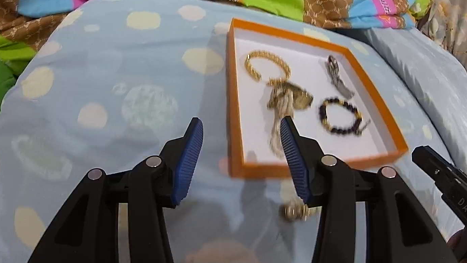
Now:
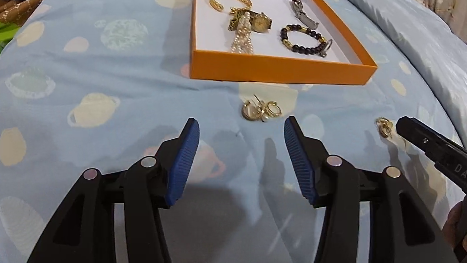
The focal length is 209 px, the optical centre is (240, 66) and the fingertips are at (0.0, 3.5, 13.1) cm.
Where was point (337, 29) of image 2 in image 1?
[371, 100]
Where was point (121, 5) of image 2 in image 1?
[144, 63]
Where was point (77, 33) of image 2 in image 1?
[93, 96]
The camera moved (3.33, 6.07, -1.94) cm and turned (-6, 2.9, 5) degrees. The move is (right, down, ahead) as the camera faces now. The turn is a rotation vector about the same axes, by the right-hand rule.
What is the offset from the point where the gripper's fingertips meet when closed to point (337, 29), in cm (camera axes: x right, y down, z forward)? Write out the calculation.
Same point in image 1: (371, 100)
Lens distortion: too large to triangulate
Depth by eye ≈ 28.0 cm
Right of the camera ≈ 14.2 cm
Down from the camera ≈ -5.4 cm
Offset = (right, down, depth) - fingertips = (14.2, -5.4, 28.0) - (0.0, 3.5, 13.1) = (14.2, -8.9, 14.9) cm
Between the fingers? no
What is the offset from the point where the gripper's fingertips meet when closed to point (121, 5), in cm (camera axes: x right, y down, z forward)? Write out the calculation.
Same point in image 1: (144, 63)
Lens distortion: too large to triangulate
Depth by eye ≈ 22.3 cm
Right of the camera ≈ -14.9 cm
Down from the camera ≈ -7.6 cm
Offset = (right, down, depth) - fingertips = (-14.9, -7.6, 22.3) - (0.0, 3.5, 13.1) = (-14.9, -11.1, 9.2) cm
Between the fingers? no
